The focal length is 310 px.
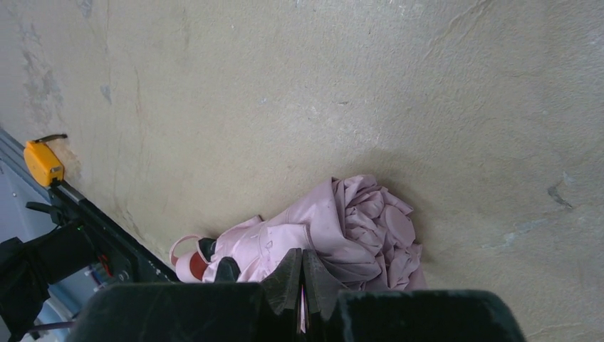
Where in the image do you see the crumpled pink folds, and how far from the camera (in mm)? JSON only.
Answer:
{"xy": [342, 228], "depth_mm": 145}

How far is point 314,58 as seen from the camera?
16.2 cm

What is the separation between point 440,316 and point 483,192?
0.423 ft

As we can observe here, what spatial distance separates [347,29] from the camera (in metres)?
0.147

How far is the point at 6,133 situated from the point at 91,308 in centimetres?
67.0

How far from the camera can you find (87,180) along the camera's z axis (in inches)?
15.44

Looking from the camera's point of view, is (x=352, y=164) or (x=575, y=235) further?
(x=352, y=164)

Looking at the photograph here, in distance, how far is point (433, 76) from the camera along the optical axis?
0.135 meters

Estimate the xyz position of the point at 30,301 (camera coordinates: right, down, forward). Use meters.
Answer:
(-0.320, 0.146, 0.354)

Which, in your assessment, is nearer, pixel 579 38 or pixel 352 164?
pixel 579 38

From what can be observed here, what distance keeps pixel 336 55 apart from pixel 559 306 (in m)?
0.159

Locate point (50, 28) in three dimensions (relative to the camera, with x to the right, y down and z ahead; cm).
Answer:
(-25.1, -14.3, 29.8)

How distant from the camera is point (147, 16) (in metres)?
0.218

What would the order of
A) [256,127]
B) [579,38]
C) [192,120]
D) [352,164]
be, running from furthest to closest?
[192,120] > [256,127] > [352,164] > [579,38]

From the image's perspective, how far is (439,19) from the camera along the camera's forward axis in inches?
4.95

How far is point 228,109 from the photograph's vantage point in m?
0.209

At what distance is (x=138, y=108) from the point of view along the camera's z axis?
0.267 m

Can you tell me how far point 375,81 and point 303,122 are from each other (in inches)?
1.93
